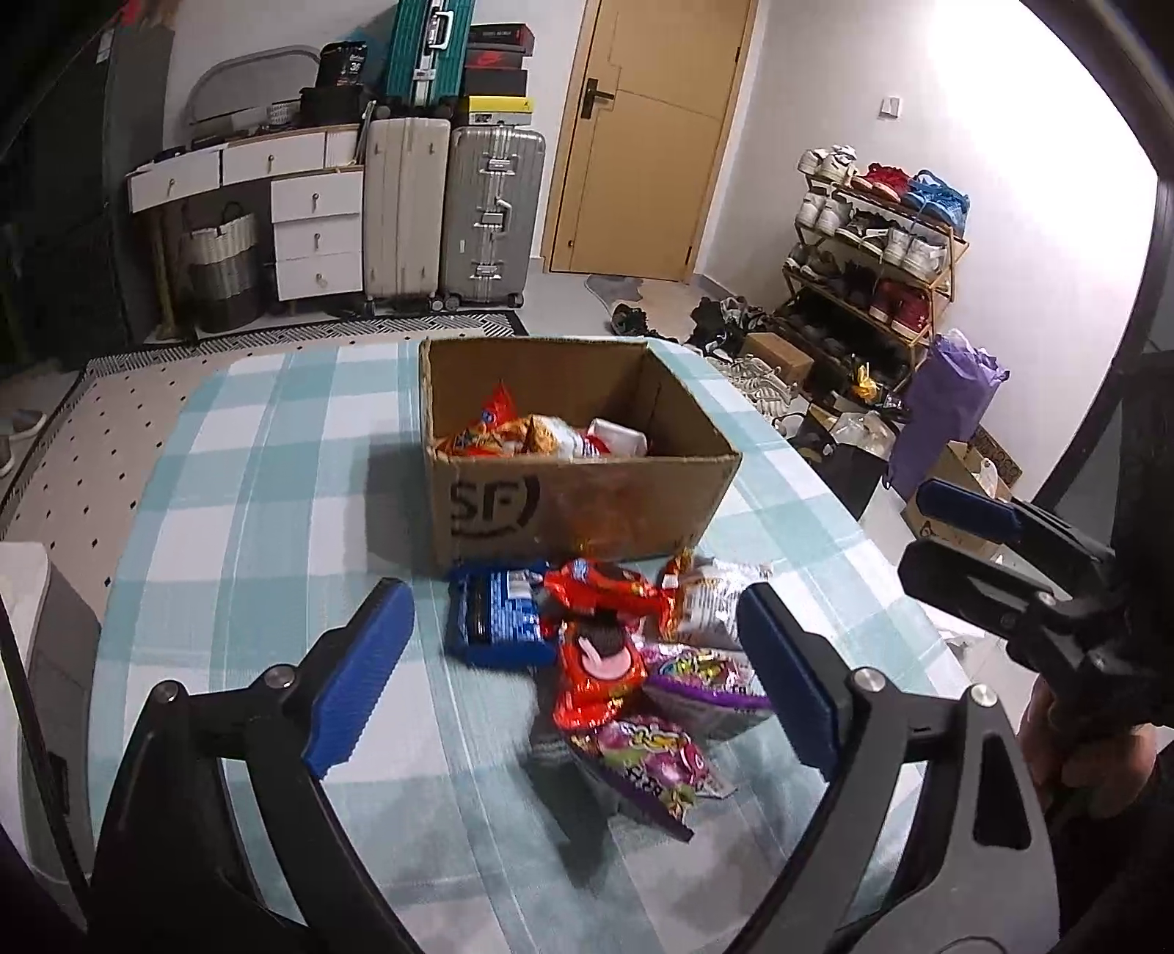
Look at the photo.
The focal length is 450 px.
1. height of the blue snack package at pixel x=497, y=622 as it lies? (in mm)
approx. 31mm
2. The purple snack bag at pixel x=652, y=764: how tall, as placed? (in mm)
approx. 65mm
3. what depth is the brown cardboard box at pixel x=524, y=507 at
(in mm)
approx. 264mm
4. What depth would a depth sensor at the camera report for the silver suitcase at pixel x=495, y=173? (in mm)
approx. 1362mm
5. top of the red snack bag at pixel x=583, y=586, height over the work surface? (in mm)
approx. 55mm
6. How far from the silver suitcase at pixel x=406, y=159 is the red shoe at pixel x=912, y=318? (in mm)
approx. 1797mm
